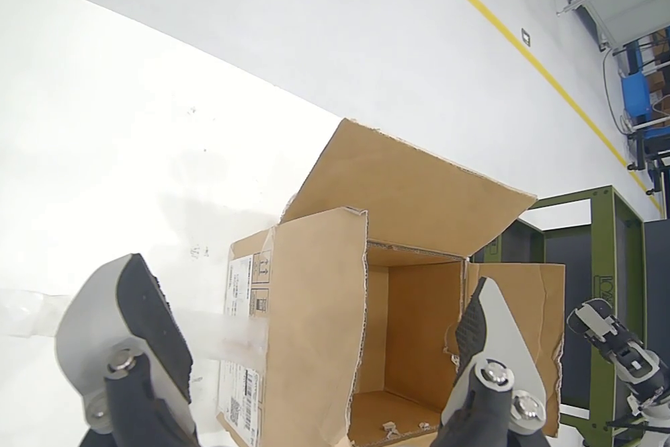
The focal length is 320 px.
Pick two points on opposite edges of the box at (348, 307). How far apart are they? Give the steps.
True span ≈ 34.6 cm
Edges: (231, 257), (449, 350)
Apparent span = √((449 - 231)² + (350 - 257)²) = 237 px
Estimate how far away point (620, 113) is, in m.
3.773
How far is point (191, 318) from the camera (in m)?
0.414
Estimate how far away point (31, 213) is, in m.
0.333
